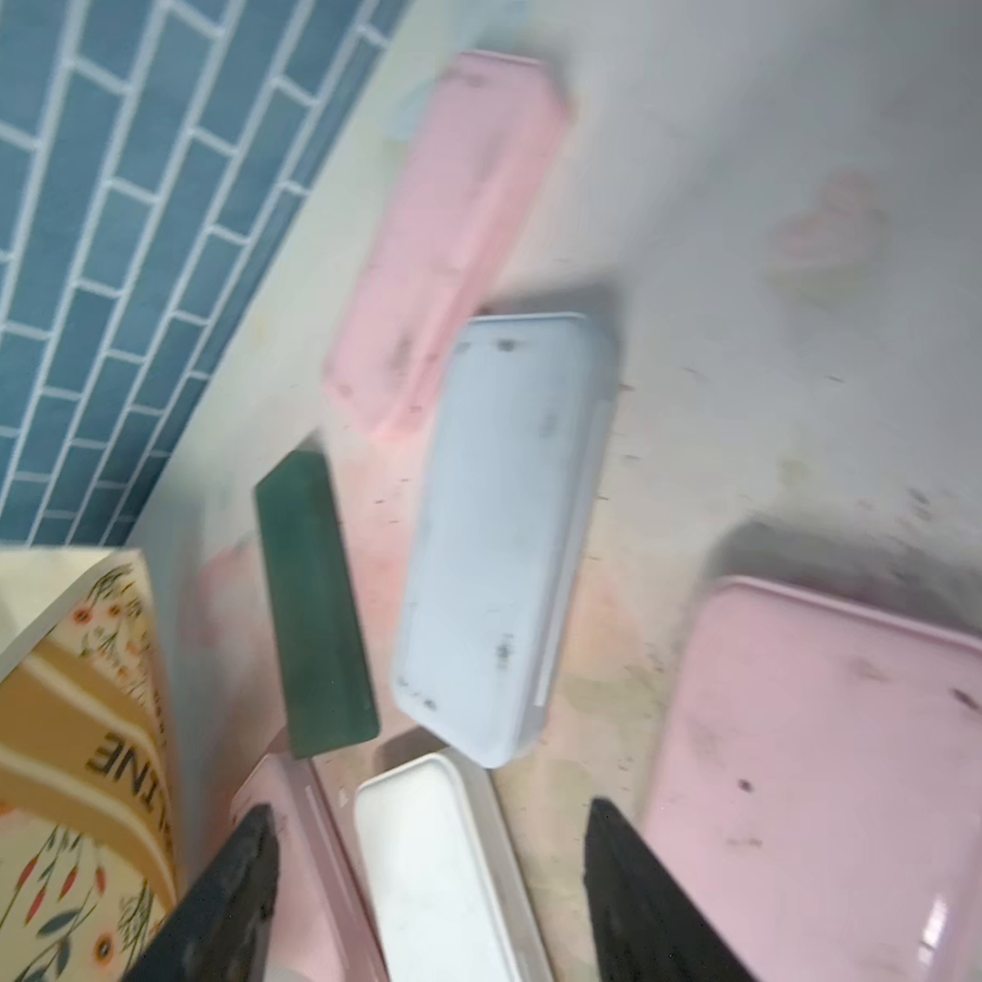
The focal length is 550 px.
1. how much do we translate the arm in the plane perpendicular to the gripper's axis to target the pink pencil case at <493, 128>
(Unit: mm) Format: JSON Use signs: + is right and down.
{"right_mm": 38, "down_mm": -124}
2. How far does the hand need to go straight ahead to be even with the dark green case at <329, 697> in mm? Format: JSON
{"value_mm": 200}
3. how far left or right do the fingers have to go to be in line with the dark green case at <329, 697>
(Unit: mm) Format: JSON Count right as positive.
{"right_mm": -56}
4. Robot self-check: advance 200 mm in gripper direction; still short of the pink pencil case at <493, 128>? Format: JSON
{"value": true}
